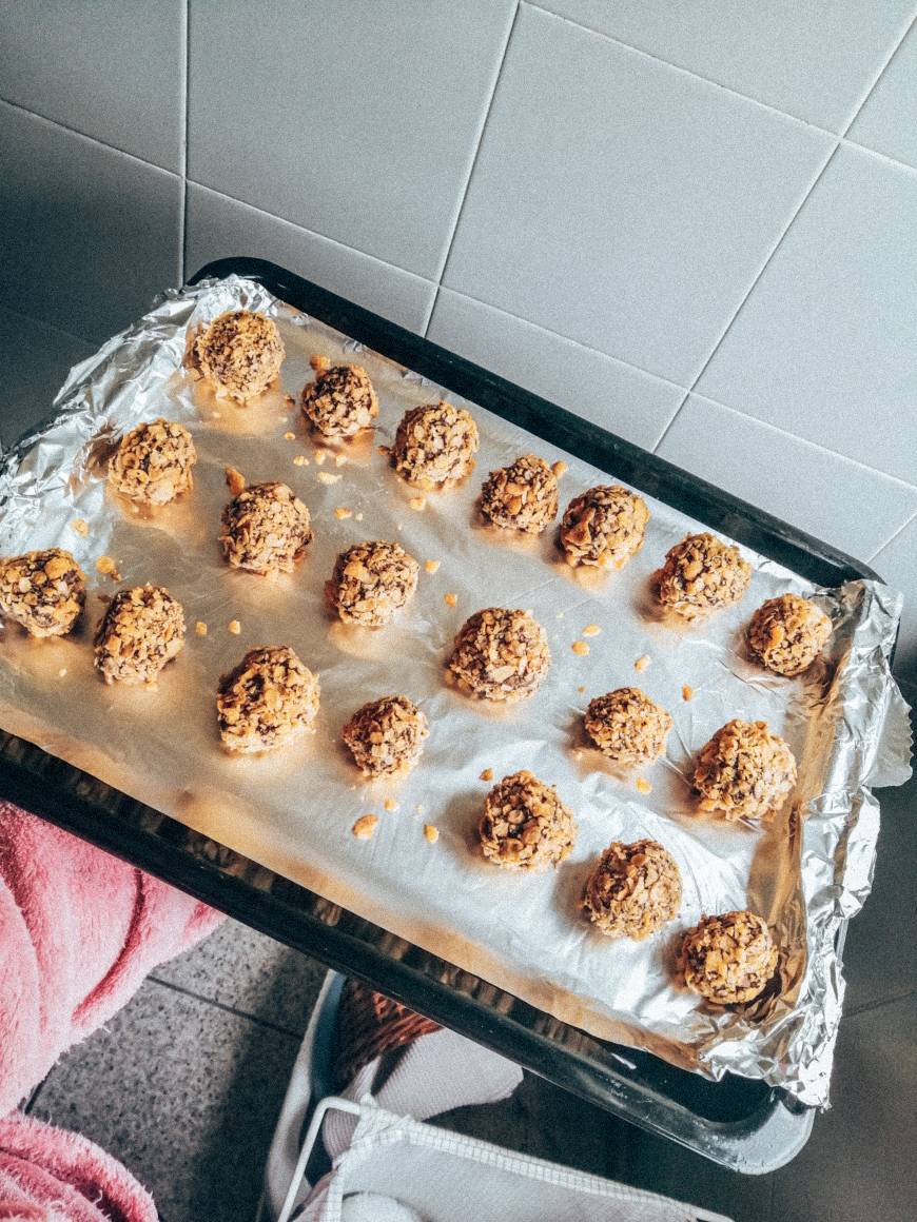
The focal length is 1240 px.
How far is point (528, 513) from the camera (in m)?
0.508
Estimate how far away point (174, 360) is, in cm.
51.8
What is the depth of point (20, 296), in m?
0.605
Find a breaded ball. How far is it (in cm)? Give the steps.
Pixel: (745, 771)
Opposite edges: (701, 796), (787, 747)
Span in the image = sqrt((787 - 701)**2 + (796 - 747)**2) = 99 px
Physical span ~ 3.8 cm
Distance = focal length * physical span / span in the image = 1240 * 3.8 / 99 = 47.6 cm
